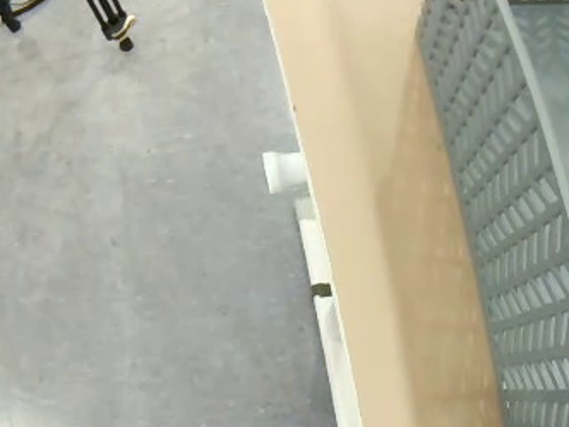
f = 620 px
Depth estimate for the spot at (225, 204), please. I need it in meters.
1.243 m
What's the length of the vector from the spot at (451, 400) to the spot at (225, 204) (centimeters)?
96.6 cm
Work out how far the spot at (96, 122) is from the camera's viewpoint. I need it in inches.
51.1 in
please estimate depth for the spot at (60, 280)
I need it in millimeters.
1199 mm
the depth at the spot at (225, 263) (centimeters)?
120.9 cm
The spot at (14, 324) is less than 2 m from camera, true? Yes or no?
yes
